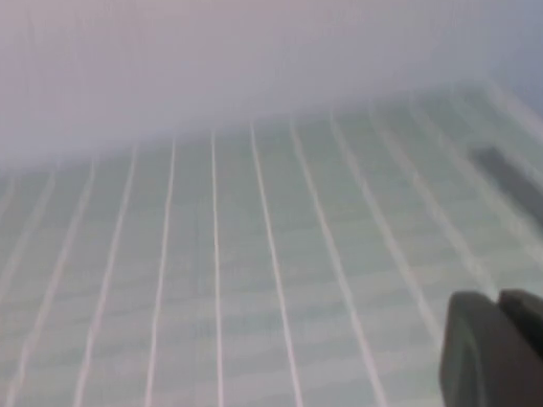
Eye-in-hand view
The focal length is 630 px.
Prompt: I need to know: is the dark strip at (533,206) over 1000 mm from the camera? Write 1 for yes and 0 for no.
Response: 0

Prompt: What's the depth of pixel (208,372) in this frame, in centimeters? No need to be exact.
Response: 47 cm

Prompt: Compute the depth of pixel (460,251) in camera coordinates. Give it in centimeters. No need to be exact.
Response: 57 cm

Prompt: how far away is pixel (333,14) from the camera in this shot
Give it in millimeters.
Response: 731 mm

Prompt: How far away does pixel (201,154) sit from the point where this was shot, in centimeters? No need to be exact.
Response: 85 cm

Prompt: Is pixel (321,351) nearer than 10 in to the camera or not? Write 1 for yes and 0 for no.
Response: 0

